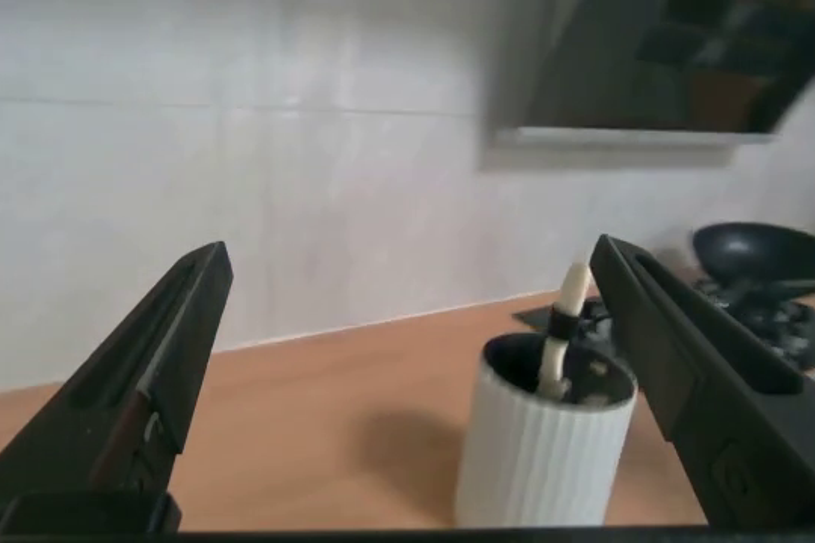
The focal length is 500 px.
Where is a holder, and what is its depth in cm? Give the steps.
Location: (545, 453)
Edge pixels: (470, 425), (619, 452)
Apparent span = sqrt((619 - 470)^2 + (452 - 425)^2) = 151 px
True span: about 13.5 cm
Distance = focal length * true span / apparent span = 500 * 13.5 / 151 = 44.7 cm
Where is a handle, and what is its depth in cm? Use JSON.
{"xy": [568, 309], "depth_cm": 42.4}
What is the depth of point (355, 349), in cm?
88.1
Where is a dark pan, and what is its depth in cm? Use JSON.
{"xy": [771, 257], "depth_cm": 120.2}
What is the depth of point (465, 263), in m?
1.08
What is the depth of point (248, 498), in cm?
53.7
